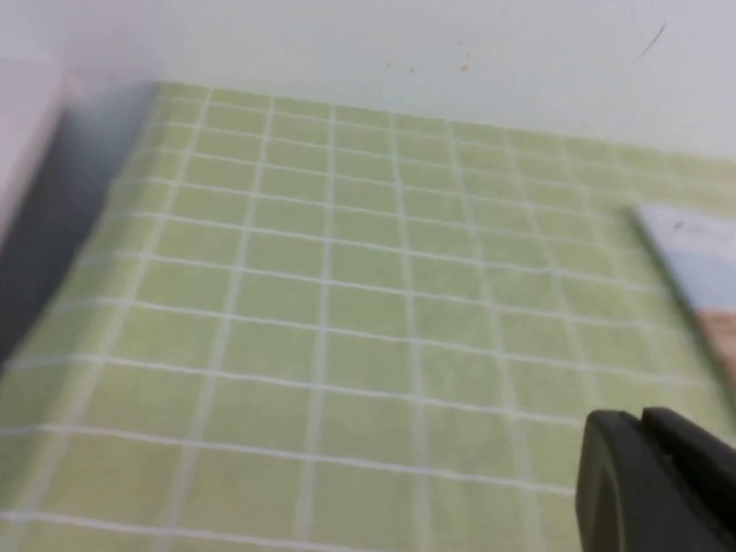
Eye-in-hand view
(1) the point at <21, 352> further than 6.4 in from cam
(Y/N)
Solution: Y.
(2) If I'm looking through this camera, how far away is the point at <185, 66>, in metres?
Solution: Estimated at 0.581 m.
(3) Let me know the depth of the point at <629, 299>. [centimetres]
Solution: Looks like 46.0 cm.
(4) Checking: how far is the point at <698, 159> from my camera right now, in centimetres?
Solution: Its depth is about 65.4 cm.
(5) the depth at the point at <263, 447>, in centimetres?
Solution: Roughly 30.6 cm.
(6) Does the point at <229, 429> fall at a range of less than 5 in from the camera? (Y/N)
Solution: N.
